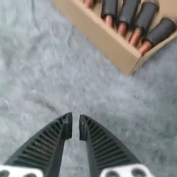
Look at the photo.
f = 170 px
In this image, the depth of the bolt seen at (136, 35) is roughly 17.5 centimeters.
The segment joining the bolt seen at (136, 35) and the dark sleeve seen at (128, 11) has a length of 2.8 centimeters.
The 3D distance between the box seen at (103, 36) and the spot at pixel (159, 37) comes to 5.7 centimeters.
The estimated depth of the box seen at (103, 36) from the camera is 15.7 centimeters.
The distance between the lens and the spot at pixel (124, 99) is 16.2 centimeters.
